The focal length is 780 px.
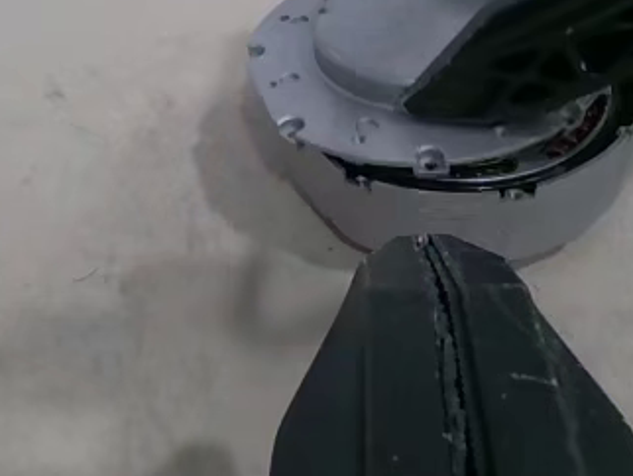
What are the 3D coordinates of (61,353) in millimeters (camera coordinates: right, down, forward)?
(-56, 25, 173)

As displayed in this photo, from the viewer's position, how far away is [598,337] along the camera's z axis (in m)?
0.163

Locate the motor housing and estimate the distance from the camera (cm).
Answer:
(512,209), 16.3 cm

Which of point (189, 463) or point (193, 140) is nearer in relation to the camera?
point (189, 463)

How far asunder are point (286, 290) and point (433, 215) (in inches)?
1.54

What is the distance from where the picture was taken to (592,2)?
139 mm

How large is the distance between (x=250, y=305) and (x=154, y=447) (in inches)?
1.49

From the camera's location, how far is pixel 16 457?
157mm

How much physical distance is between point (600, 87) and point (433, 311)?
9.6cm

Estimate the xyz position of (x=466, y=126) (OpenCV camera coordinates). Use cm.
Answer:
(3.3, -2.4, 16.5)

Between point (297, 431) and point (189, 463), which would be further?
point (189, 463)

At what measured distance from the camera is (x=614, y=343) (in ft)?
0.528

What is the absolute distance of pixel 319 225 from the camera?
192mm

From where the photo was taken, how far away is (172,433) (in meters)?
0.157

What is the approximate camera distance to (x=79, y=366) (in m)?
0.170

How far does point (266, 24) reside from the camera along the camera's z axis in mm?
198

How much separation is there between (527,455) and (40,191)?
0.568 feet

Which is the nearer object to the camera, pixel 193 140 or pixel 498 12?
pixel 498 12
